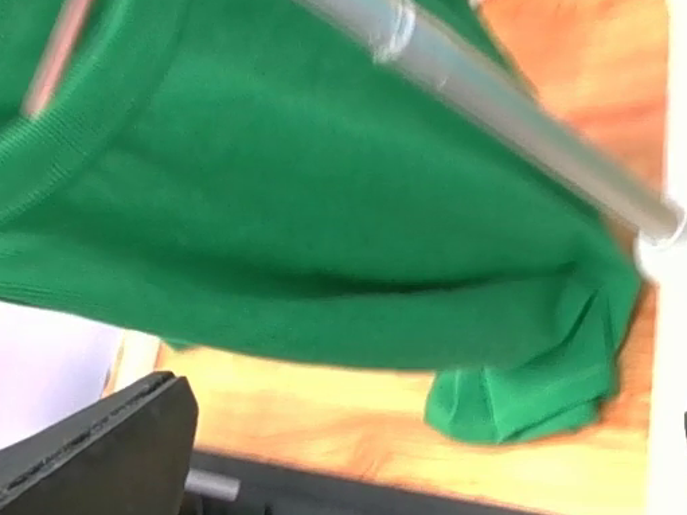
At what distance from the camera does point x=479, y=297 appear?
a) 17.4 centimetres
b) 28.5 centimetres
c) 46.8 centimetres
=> c) 46.8 centimetres
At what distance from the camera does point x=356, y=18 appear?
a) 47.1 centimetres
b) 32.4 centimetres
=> b) 32.4 centimetres
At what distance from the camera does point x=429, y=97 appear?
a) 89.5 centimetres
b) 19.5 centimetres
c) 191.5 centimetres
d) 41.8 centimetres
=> d) 41.8 centimetres
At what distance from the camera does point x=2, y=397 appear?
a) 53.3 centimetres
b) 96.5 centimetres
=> b) 96.5 centimetres
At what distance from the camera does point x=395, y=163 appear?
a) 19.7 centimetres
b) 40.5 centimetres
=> b) 40.5 centimetres
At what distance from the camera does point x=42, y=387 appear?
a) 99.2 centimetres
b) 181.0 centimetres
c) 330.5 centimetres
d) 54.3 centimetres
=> a) 99.2 centimetres
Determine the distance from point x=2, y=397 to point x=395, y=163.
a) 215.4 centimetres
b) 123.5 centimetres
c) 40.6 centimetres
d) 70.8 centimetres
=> d) 70.8 centimetres
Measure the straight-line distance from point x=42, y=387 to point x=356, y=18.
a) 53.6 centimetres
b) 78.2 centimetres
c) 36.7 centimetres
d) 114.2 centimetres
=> b) 78.2 centimetres
